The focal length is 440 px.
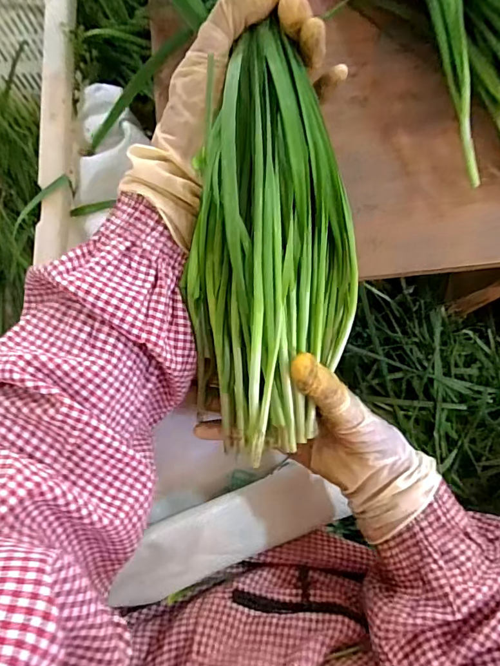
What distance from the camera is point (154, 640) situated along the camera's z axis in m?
0.297

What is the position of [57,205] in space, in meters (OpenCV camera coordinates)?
(-0.174, -0.115, 0.396)

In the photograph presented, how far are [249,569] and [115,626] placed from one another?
0.151 meters

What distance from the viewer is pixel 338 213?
25.4 centimetres

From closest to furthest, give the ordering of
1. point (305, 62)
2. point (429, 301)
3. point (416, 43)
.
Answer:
point (305, 62), point (416, 43), point (429, 301)

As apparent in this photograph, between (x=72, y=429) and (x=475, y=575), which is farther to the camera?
(x=475, y=575)

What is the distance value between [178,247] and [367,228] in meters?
0.134

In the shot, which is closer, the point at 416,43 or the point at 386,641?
the point at 386,641

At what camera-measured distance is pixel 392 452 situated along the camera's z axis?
274 mm

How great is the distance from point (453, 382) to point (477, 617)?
340 mm

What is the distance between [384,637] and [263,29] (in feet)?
1.170

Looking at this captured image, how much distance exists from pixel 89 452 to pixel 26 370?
51mm

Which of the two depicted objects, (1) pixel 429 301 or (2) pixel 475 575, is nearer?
(2) pixel 475 575

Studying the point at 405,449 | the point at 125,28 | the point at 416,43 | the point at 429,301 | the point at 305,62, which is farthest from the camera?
the point at 429,301

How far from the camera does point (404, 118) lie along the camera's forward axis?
1.021ft

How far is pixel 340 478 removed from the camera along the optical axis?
0.937 ft

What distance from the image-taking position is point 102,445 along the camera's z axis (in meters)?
0.223

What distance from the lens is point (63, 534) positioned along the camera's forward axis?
0.715 feet

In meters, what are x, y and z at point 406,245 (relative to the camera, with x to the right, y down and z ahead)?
(0.107, -0.060, 0.299)

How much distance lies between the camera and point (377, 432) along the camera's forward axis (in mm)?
268

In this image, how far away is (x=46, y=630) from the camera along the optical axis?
0.457 ft

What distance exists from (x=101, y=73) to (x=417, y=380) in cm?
48.1

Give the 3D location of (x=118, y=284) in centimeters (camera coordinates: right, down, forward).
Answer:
(-6.9, -2.6, 23.1)
